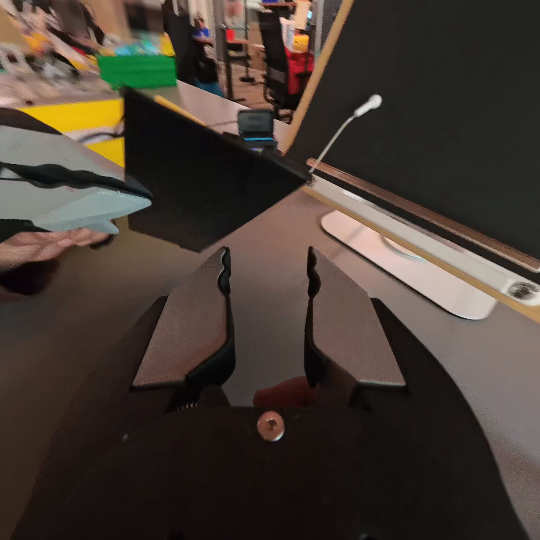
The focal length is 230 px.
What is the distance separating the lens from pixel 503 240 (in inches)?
6.56

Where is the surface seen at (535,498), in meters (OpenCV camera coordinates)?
(0.175, 0.150, 0.149)

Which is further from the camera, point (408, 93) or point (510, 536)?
point (408, 93)

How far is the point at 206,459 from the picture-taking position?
0.146ft

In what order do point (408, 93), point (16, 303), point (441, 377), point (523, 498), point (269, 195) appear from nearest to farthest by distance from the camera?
point (441, 377) → point (269, 195) → point (523, 498) → point (408, 93) → point (16, 303)

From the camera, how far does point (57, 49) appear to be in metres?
0.944

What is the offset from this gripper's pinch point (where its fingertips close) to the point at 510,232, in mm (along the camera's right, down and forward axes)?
(175, -13, 11)

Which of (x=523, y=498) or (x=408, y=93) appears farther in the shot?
(x=408, y=93)

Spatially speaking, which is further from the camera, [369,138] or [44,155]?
[369,138]

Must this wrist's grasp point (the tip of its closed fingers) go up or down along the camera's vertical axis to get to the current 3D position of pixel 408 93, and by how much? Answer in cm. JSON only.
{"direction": "up", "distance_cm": 14.1}

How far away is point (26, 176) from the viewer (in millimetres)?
147

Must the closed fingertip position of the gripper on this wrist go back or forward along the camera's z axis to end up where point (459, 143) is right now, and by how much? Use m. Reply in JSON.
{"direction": "forward", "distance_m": 0.027}

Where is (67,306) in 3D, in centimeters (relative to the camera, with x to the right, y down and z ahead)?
(-21.1, 3.8, 23.6)

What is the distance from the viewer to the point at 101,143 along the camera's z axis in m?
0.273

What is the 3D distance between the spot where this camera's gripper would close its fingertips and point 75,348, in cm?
20.3

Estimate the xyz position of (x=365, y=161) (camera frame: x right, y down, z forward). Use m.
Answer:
(0.094, -0.107, 0.223)

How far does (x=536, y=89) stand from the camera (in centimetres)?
15.4

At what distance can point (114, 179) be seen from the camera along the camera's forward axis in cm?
13.6

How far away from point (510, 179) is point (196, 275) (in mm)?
226

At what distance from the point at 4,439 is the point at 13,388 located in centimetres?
3.8

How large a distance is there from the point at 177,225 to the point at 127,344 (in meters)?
0.120

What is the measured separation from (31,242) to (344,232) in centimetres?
33.9

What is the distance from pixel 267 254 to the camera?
30.0 cm

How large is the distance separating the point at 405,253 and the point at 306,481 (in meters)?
0.314

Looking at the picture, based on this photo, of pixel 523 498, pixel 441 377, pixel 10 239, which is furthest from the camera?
pixel 10 239

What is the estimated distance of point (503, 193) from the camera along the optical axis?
165 mm

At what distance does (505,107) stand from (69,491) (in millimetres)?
289
